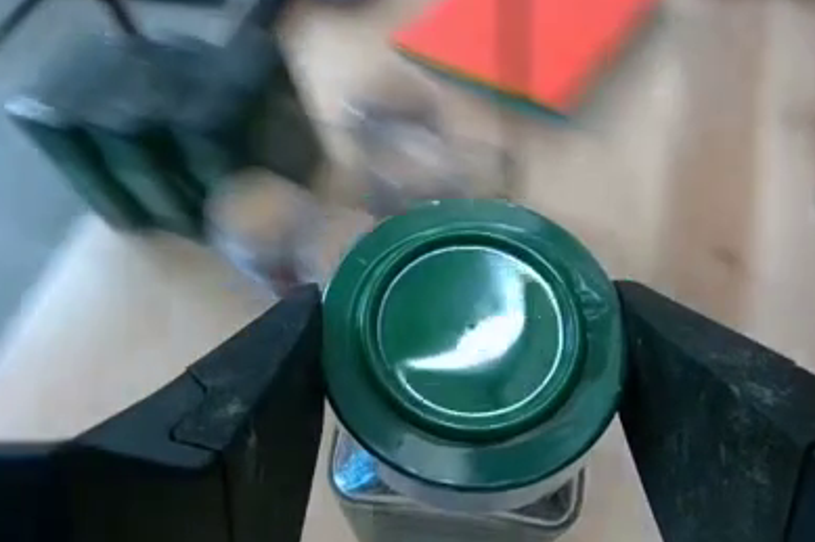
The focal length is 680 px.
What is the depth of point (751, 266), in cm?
31.8
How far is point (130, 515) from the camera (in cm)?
4.0
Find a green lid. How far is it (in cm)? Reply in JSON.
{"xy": [474, 348], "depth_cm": 9.1}
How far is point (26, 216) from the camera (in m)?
1.52
